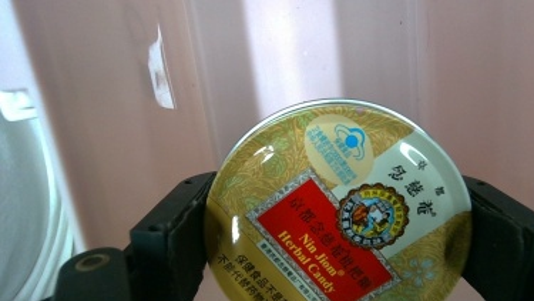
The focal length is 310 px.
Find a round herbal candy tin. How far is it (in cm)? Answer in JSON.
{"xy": [338, 224], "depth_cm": 6.9}
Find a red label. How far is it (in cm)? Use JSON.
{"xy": [345, 268], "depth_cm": 7.2}
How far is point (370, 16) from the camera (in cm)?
19.1
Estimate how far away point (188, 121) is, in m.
0.207
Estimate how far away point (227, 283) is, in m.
0.075
